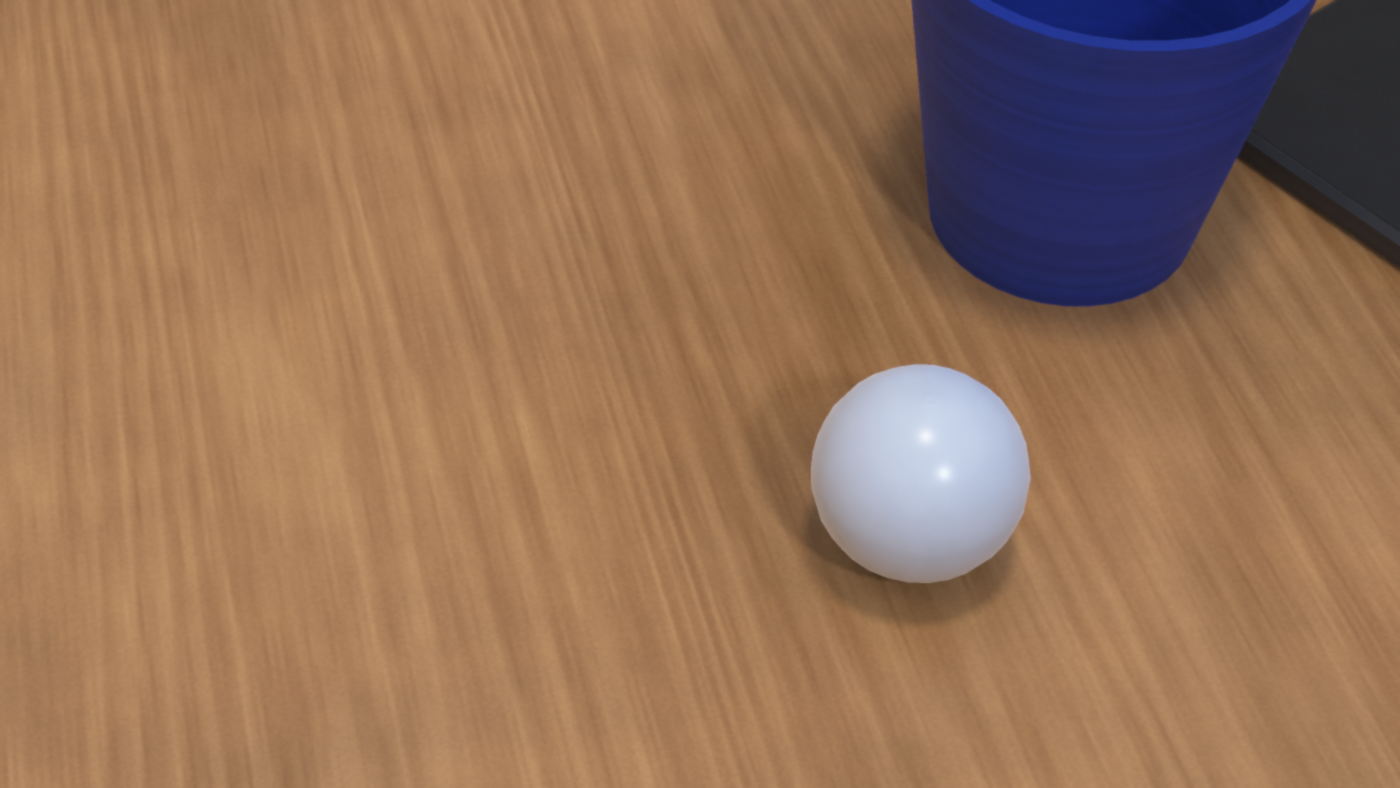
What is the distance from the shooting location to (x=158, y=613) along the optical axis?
1.255ft

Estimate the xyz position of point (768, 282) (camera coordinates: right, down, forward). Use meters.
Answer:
(0.015, -0.024, 0.443)

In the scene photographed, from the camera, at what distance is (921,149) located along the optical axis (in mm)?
473

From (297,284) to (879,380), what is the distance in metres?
0.136

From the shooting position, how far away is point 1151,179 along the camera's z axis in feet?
1.332

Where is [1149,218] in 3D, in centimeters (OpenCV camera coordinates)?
(9.0, -3.5, 41.7)

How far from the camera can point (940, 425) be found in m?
0.364

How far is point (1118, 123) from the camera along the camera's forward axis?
39.1 cm

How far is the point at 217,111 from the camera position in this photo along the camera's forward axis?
0.478 metres

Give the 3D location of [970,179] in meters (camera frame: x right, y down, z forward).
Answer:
(0.055, -0.043, 0.422)

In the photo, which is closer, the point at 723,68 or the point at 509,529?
the point at 509,529

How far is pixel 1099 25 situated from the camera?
0.458 m

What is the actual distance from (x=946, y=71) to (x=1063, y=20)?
6.4 centimetres

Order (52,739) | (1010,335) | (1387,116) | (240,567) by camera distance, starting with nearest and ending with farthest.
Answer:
1. (52,739)
2. (240,567)
3. (1010,335)
4. (1387,116)

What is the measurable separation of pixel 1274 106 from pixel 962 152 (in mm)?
96

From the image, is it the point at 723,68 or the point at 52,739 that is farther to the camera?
the point at 723,68

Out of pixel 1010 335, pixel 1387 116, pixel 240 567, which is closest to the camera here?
pixel 240 567

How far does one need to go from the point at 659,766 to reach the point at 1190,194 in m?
0.158

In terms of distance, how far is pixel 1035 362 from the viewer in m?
0.429

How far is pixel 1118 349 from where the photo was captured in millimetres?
432

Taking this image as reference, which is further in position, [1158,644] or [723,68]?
[723,68]

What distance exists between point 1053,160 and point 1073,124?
0.012 meters

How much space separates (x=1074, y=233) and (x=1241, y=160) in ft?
0.242
